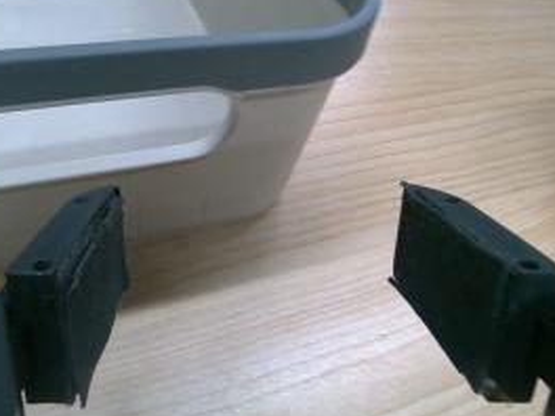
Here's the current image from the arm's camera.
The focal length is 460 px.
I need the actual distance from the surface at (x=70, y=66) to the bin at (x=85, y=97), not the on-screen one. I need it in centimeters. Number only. 0.9
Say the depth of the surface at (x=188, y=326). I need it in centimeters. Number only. 15.7
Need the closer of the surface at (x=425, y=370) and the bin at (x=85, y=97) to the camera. bin at (x=85, y=97)
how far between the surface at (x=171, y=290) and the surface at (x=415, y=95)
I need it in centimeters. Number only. 19.1
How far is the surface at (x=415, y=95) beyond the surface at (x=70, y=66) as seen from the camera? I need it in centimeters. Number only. 18.4
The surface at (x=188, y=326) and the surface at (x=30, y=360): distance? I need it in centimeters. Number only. 9.3
